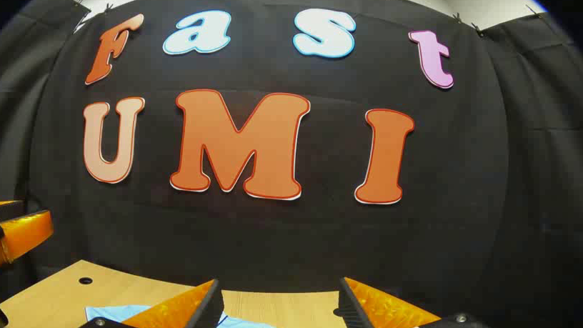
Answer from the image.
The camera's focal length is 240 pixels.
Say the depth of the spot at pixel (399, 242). 632 millimeters
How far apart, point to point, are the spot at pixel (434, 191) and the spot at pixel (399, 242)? 212 millimeters
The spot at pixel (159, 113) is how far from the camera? 521 millimeters
